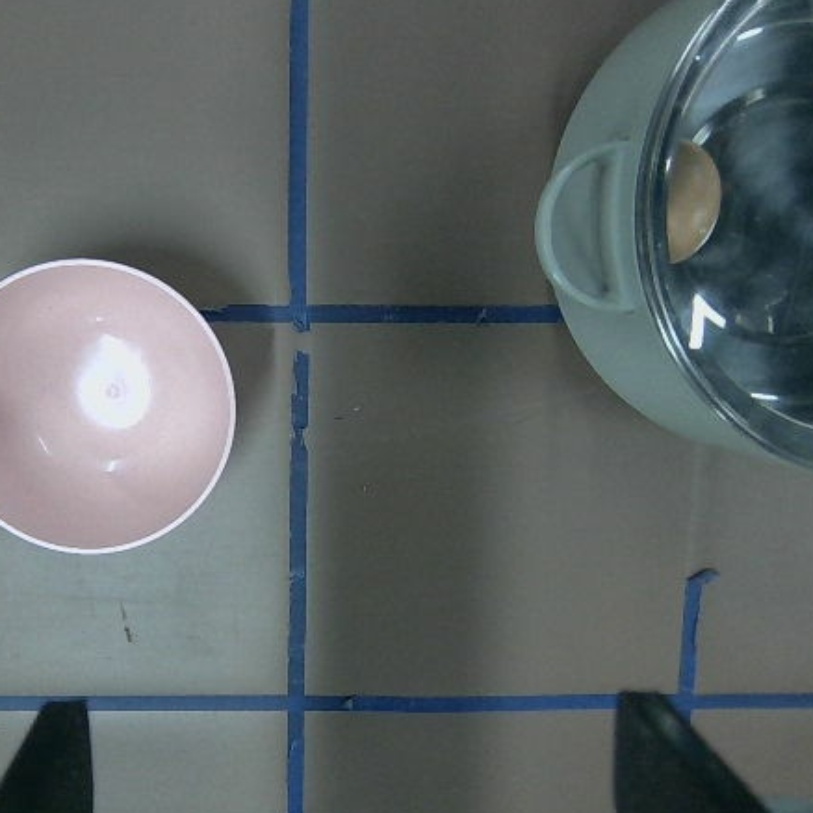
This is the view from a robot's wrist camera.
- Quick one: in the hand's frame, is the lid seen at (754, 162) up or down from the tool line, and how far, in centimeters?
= up: 15.6
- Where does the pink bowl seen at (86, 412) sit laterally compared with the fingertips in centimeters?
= left: 12.3
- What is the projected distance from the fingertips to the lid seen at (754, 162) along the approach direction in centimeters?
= 30.1
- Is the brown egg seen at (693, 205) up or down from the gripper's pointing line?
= up
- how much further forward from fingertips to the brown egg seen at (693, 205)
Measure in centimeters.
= 26.1
